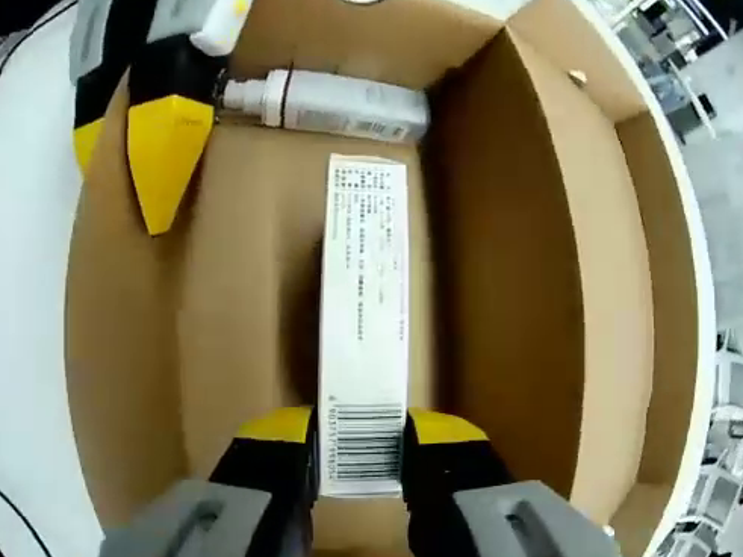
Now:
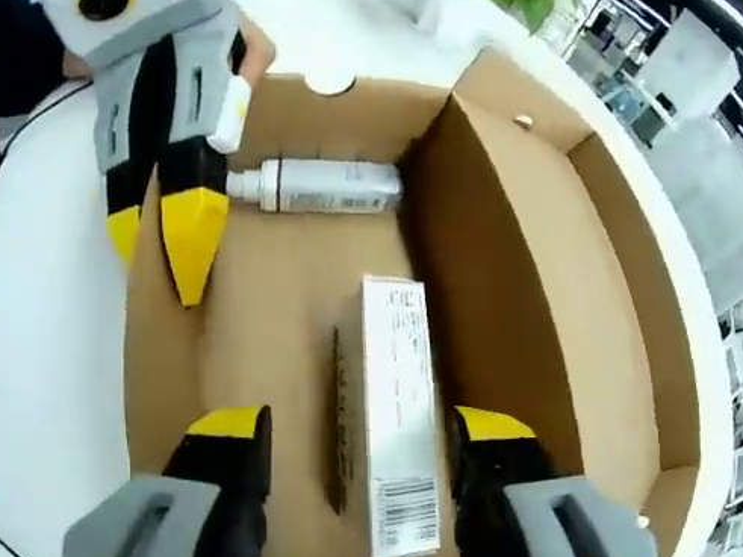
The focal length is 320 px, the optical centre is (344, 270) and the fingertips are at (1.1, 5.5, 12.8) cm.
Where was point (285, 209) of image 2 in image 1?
[290, 126]
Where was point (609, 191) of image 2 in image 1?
[650, 171]
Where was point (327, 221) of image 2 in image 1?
[337, 146]
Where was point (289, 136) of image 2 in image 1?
[304, 47]
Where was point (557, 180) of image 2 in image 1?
[602, 147]
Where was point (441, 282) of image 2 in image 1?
[462, 232]
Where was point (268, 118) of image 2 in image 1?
[280, 24]
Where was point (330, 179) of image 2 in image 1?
[347, 98]
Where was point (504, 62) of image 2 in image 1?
[568, 9]
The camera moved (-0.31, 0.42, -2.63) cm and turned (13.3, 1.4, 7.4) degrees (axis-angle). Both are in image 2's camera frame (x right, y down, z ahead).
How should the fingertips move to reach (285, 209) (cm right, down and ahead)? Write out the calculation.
In image 1: (290, 126)
Lens distortion: too large to triangulate
Depth ≈ 20.3 cm
Right of the camera ≈ -3.9 cm
Down from the camera ≈ -4.0 cm
From the fingertips = (right, down, depth) - fingertips = (-3.9, -4.0, 20.3) - (1.1, 5.5, 12.8) = (-5.0, -9.5, 7.5) cm
Is that point where the fingertips would close? no
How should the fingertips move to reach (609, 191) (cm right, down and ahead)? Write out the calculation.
In image 1: (650, 171)
Lens distortion: too large to triangulate
Depth ≈ 19.2 cm
Right of the camera ≈ 22.0 cm
Down from the camera ≈ -6.6 cm
From the fingertips = (right, down, depth) - fingertips = (22.0, -6.6, 19.2) - (1.1, 5.5, 12.8) = (20.9, -12.1, 6.4) cm
Is that point where the fingertips would close? no
